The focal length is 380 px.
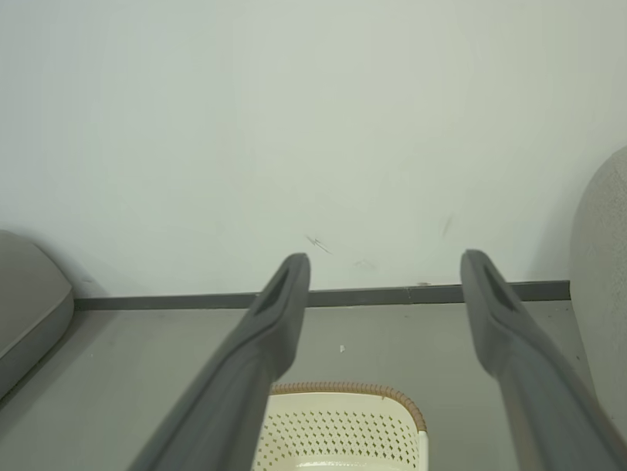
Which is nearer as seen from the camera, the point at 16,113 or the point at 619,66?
the point at 619,66

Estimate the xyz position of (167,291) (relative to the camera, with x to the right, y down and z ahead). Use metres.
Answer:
(-0.353, 0.139, 0.991)

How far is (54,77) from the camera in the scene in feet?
2.327

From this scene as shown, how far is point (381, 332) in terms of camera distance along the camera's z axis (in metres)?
0.713

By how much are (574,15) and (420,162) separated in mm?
250

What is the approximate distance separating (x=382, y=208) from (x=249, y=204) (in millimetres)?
253

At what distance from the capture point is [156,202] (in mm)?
810

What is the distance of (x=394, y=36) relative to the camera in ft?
1.546

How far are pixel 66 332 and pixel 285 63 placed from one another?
3.139 ft

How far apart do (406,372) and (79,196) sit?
0.770 m

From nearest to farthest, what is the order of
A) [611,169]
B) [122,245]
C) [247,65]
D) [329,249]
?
[611,169] < [247,65] < [329,249] < [122,245]

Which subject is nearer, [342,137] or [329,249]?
[342,137]

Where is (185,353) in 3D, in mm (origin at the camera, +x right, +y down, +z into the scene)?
(-273, 257, 862)

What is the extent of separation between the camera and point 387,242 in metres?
0.669

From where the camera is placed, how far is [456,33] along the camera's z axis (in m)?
0.442

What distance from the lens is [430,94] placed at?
494 millimetres

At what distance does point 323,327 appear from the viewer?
0.778 m

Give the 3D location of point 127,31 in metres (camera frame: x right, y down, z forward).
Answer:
(-0.271, -0.299, 0.604)

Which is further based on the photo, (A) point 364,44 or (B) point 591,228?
(A) point 364,44

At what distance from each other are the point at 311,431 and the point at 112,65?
25.08 inches

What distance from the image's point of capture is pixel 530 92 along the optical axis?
445 mm

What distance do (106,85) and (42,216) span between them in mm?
458

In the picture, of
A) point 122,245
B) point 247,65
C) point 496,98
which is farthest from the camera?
point 122,245
